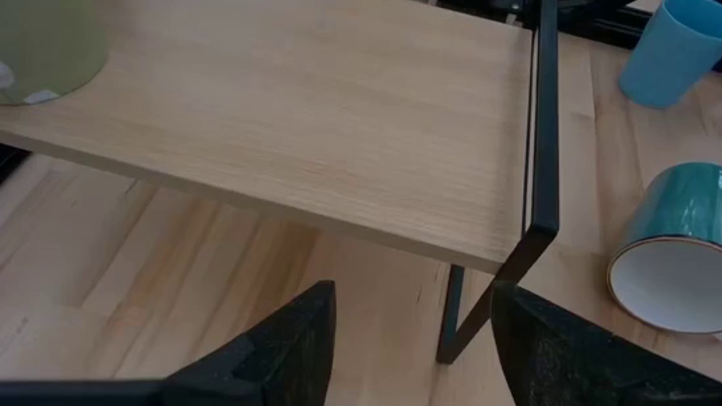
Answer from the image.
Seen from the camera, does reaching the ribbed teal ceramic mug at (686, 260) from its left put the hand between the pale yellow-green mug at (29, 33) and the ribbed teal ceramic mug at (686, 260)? Yes
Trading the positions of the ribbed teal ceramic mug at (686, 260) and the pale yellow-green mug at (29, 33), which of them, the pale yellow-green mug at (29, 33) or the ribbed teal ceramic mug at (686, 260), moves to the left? The ribbed teal ceramic mug
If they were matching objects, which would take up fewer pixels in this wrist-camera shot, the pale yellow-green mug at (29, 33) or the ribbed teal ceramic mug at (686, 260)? The ribbed teal ceramic mug
